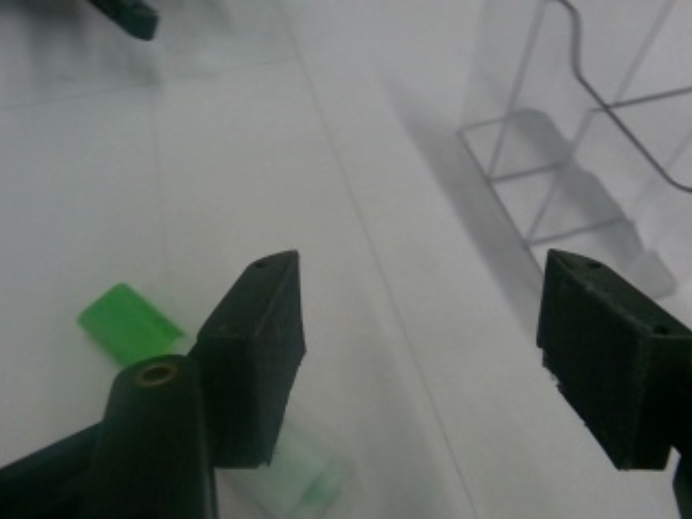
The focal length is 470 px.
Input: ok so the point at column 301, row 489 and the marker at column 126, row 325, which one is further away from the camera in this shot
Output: the marker at column 126, row 325
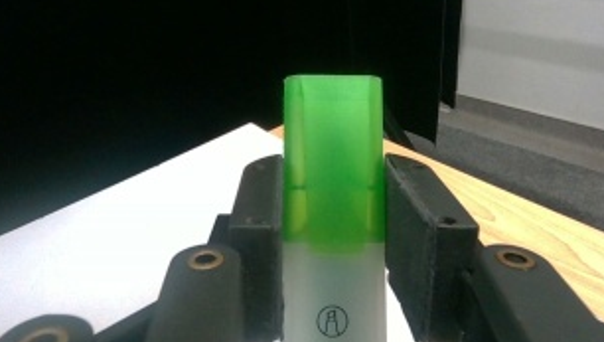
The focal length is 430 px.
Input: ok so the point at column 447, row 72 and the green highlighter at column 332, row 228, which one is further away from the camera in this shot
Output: the point at column 447, row 72
